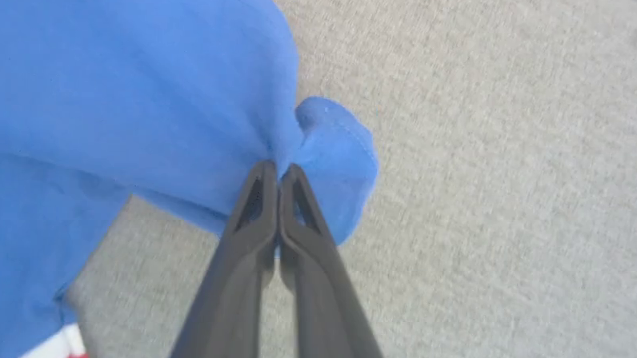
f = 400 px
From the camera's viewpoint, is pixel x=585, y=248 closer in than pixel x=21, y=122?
No

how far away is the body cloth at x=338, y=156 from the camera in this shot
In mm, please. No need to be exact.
Approximately 143 millimeters

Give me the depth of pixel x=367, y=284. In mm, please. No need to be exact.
Approximately 175 millimeters

